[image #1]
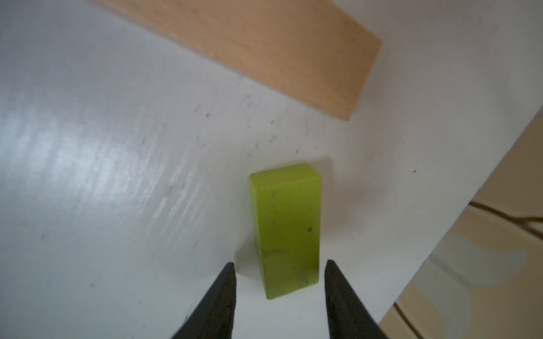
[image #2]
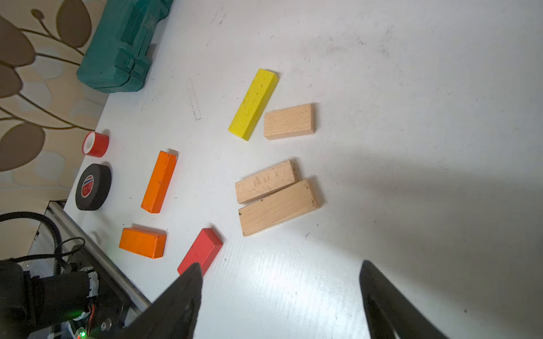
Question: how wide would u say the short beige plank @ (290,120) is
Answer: 0.032 meters

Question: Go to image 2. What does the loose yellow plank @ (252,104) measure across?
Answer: 0.032 meters

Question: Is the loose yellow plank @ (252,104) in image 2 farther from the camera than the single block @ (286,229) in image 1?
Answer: Yes

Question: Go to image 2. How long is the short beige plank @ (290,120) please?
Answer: 0.061 meters

